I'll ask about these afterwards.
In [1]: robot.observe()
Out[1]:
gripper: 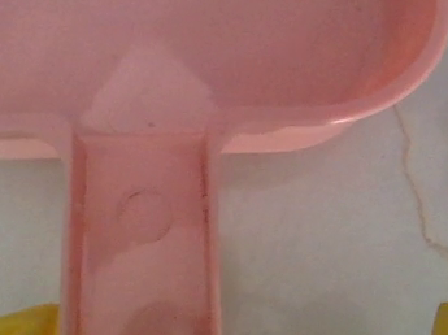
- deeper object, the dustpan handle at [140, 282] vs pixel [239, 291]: Pixel [239, 291]
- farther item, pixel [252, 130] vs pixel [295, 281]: Pixel [295, 281]
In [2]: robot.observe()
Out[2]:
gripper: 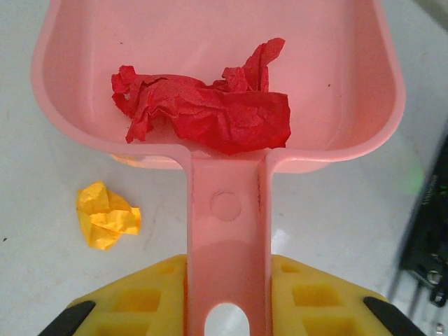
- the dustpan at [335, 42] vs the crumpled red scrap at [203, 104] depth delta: 3.7cm
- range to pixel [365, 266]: 28.0cm
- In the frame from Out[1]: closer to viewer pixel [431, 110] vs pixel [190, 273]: Pixel [190, 273]
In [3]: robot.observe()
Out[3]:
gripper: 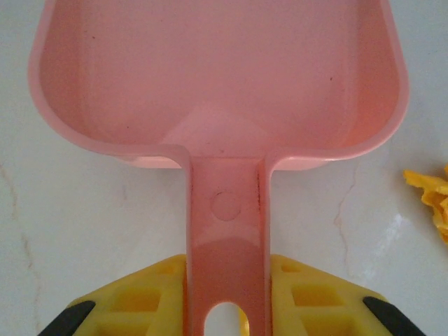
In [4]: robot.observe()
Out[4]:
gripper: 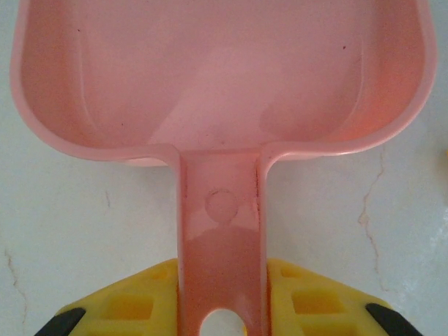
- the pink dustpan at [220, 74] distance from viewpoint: 12.3cm
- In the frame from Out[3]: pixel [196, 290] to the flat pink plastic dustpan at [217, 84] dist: 9.4cm
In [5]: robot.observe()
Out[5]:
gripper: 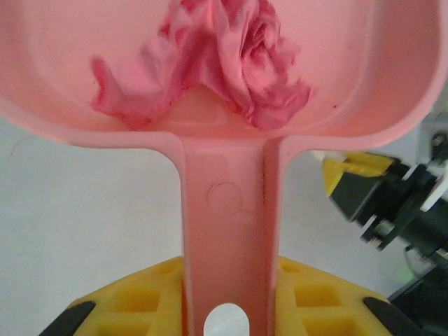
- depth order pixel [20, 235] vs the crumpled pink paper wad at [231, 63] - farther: Pixel [20, 235]
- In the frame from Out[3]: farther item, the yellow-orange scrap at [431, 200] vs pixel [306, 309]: The yellow-orange scrap at [431, 200]
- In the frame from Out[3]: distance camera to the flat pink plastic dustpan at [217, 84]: 13.5cm
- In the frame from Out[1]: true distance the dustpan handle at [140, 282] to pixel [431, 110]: 9.1cm
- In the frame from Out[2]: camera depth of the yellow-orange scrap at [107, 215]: 20.7cm
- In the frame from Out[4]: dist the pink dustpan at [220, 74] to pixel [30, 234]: 11.9cm
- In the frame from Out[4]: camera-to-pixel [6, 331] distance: 13.9cm
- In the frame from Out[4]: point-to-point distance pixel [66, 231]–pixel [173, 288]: 8.6cm
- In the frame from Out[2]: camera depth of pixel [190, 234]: 8.0cm
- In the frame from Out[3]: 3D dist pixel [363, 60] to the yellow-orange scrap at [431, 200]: 7.1cm
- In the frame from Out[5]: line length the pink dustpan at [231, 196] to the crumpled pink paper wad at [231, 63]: 5.3cm
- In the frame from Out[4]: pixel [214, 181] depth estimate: 8.4cm
